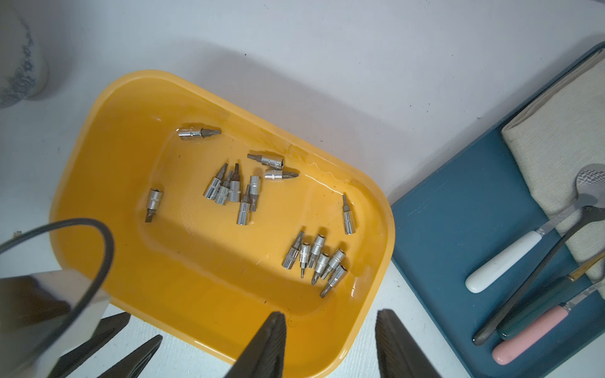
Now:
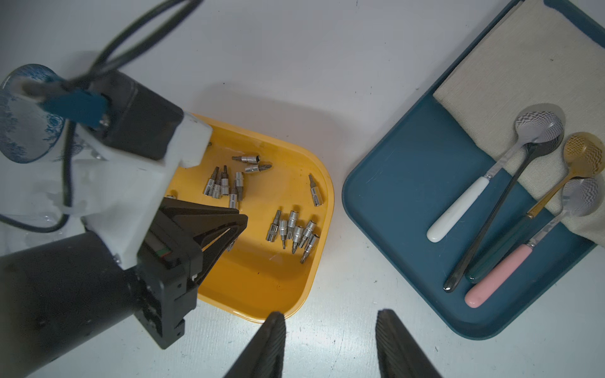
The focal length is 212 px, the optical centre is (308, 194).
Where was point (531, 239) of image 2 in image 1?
[567, 302]
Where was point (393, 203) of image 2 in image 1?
[434, 243]
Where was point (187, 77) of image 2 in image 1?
[197, 34]
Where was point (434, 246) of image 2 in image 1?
[470, 295]
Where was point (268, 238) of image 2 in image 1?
[286, 264]
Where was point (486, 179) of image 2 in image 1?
[539, 234]
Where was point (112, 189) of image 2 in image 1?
moved
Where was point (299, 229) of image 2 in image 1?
[324, 257]
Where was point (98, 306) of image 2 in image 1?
moved
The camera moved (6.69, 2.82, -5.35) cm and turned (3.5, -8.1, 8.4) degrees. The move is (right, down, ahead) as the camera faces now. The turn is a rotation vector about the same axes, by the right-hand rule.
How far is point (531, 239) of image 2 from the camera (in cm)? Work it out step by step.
Match in image 1: (567, 302)
Lens distortion: small, but non-square pixels can throw off triangulation
Depth ≈ 21.8 cm
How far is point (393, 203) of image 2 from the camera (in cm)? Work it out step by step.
Match in image 1: (434, 243)
Lens distortion: small
Corrected for the turn = (434, 243) rotated by (-3.5, 8.1, -8.4) degrees = (489, 239)
Shift in x = 489 − 393 = 96 px
Pixels from centre = 489 − 308 = 181 px
Depth = (focal length × move right − pixels from centre × move ahead) / shift = (212 × 6.69 − 181 × (-5.35)) / 96 = (1418.28 − (-968.35)) / 96 = 2386.63 / 96 = 24.9 cm
